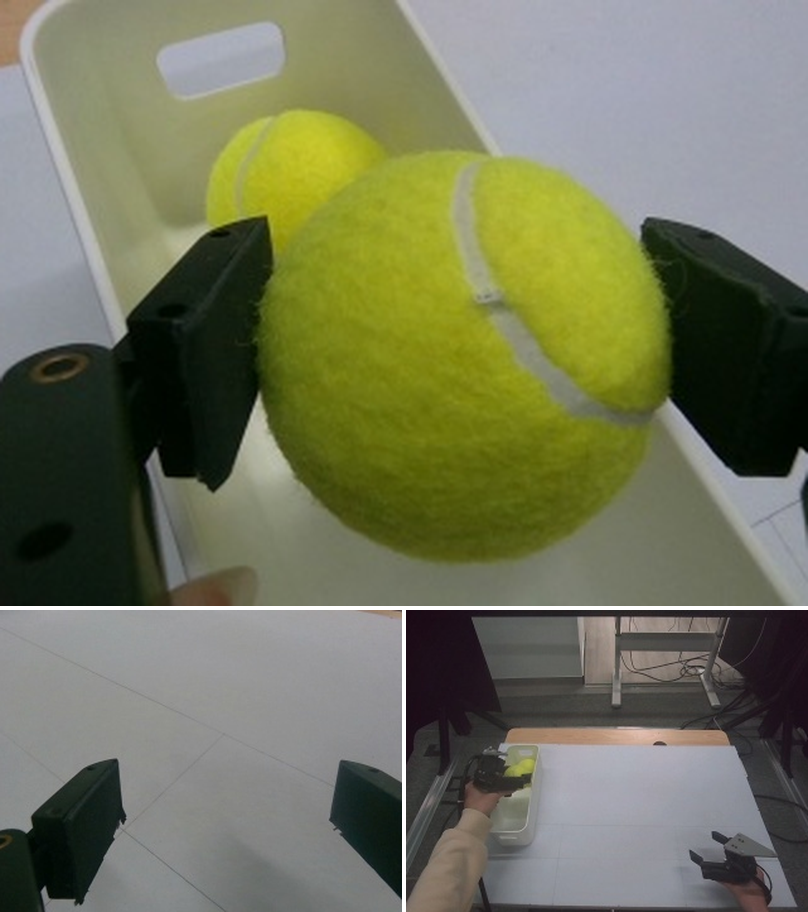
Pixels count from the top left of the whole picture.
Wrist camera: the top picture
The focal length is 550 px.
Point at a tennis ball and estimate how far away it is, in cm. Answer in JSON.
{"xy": [466, 352], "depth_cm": 7.3}
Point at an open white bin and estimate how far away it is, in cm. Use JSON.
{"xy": [99, 140], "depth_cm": 16.4}
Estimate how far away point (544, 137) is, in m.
0.260
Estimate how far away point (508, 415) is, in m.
0.073
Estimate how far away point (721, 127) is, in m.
0.272
